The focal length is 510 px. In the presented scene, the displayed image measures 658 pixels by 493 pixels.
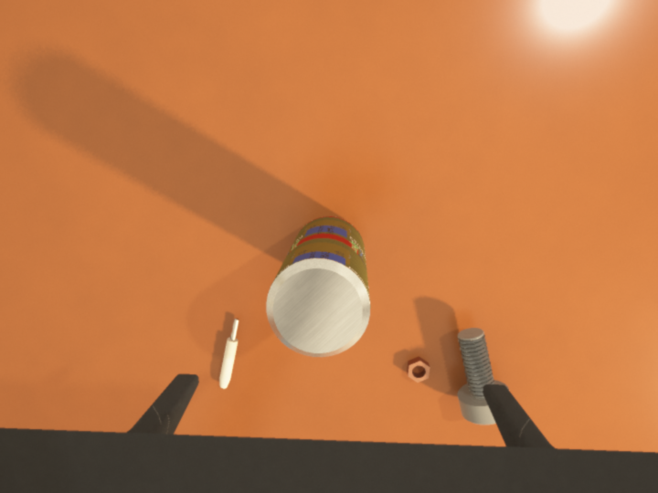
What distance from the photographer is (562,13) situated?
1.128 feet

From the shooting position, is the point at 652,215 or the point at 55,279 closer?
the point at 652,215

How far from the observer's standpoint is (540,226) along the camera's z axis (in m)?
0.376

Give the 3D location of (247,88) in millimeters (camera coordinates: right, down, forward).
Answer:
(-58, -112, 364)

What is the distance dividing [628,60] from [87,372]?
1.531ft

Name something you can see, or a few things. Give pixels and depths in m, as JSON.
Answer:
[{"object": "can", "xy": [321, 290], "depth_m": 0.254}, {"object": "nut", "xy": [419, 375], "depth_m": 0.402}, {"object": "bolt", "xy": [475, 376], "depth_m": 0.376}, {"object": "plug", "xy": [229, 356], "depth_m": 0.402}]

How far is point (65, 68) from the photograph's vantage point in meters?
0.366

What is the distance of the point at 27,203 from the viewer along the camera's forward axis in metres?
0.390

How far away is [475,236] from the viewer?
0.380m

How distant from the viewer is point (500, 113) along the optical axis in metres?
0.360

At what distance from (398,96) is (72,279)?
0.285 metres

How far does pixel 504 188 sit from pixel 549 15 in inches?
4.64

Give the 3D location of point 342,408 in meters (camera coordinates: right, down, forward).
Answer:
(0.011, 0.132, 0.417)

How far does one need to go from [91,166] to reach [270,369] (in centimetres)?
20.6

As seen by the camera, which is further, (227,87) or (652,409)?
(652,409)

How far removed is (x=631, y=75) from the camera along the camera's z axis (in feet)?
1.150

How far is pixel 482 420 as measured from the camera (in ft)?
1.223

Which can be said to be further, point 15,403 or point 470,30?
point 15,403
